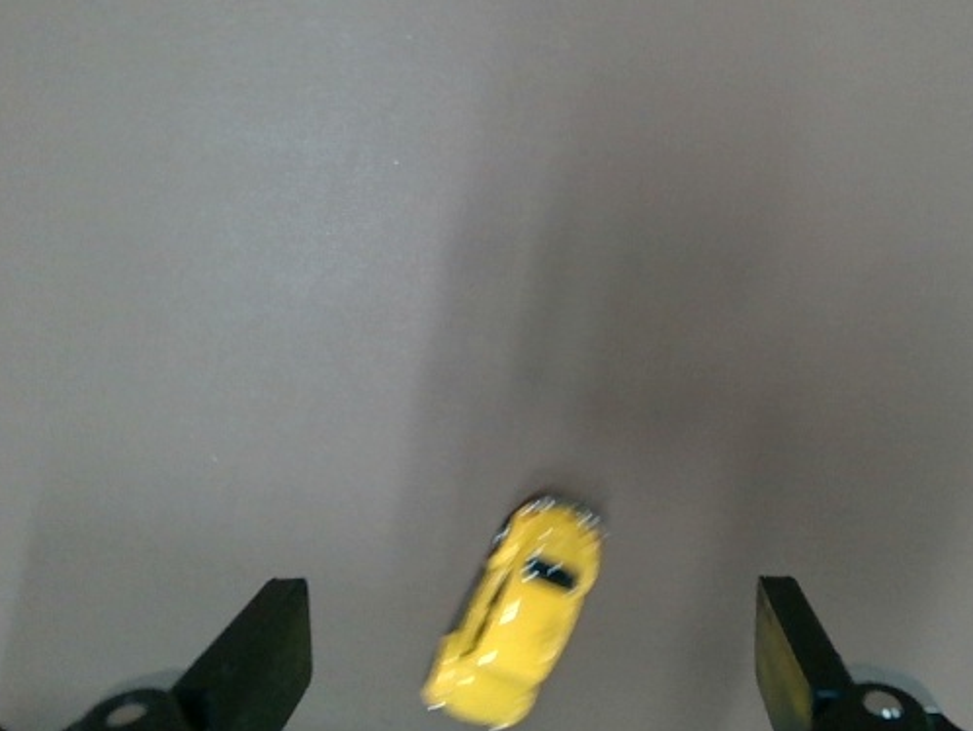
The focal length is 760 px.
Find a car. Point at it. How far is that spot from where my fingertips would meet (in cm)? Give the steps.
Where the fingertips would meet: at (534, 592), depth ≈ 16.4 cm
Car: at (518, 610), depth ≈ 32.1 cm
Forward = object depth − fingertip depth = 32.1 − 16.4 = 15.7 cm
Right of the fingertips ≈ -1.7 cm
Down from the fingertips ≈ 6.8 cm
Straight-line distance = √(forward² + right² + down²) = √(15.7² + (-1.7)² + 6.8²) = 17.2 cm
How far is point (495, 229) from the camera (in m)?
0.334
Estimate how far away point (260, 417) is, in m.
0.327
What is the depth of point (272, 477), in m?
0.331
